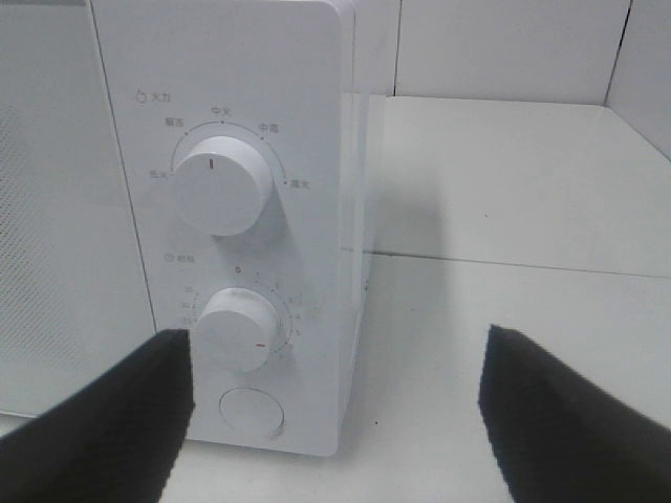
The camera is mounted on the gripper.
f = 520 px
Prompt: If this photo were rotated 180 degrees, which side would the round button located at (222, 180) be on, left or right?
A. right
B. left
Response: A

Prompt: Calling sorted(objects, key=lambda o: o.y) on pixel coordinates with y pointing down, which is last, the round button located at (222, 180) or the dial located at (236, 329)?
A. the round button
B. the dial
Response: B

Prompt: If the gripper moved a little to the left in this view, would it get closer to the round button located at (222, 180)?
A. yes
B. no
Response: A

